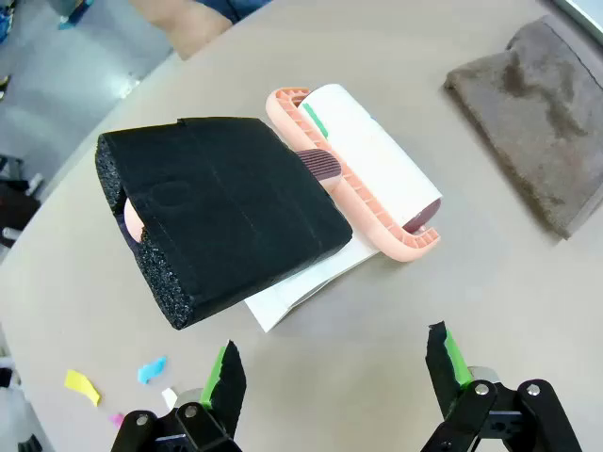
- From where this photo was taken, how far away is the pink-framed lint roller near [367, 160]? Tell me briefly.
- Along the camera's viewing axis, the pink-framed lint roller near [367, 160] is 191 millimeters out.
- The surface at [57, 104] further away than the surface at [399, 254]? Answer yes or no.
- yes
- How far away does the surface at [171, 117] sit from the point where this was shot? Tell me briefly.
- The distance between the lens and the surface at [171, 117] is 293 millimeters.
